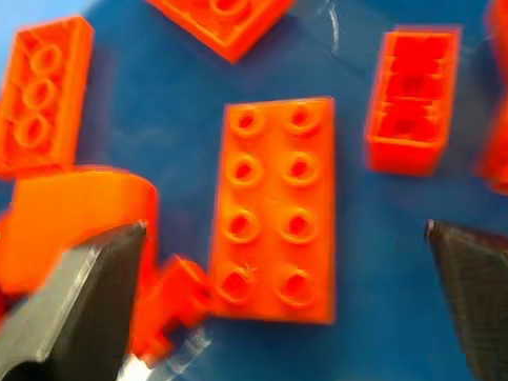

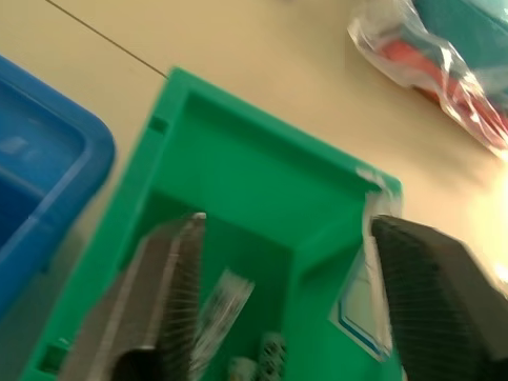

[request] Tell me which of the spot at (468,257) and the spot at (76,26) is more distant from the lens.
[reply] the spot at (76,26)
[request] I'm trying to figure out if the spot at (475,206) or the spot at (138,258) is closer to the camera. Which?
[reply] the spot at (138,258)
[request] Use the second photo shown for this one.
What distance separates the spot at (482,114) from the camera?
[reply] ~41 cm
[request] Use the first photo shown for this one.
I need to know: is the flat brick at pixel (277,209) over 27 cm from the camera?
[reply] no
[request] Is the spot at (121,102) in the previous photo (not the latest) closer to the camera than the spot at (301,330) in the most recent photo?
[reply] yes
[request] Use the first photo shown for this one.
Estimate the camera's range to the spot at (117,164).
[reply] ~15 cm
